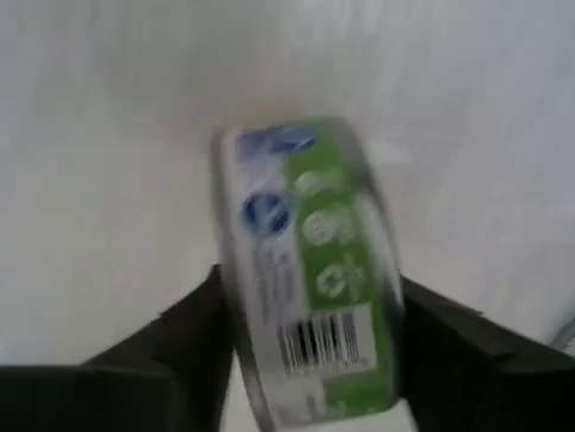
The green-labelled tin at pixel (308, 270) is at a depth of 76 mm.
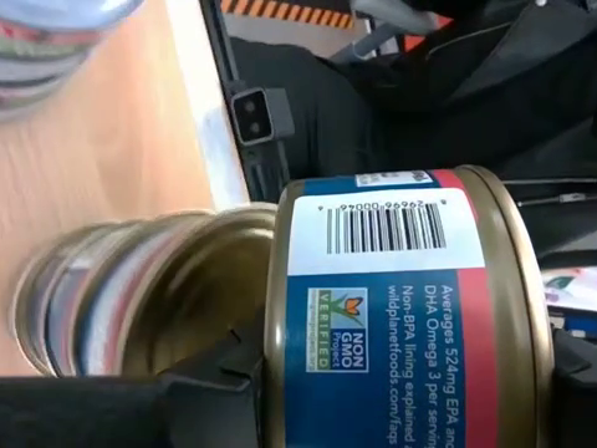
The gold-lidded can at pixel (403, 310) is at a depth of 64 mm.
